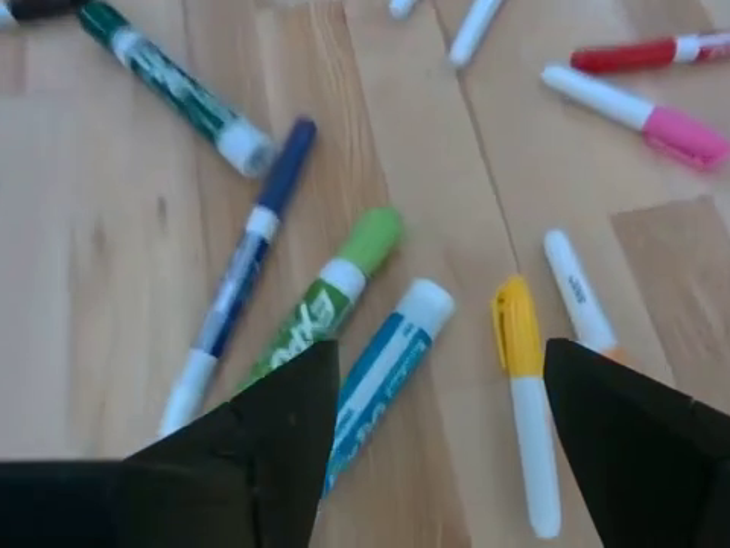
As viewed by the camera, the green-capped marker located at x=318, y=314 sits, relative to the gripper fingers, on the left.
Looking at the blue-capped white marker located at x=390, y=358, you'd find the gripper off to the right in this shot.
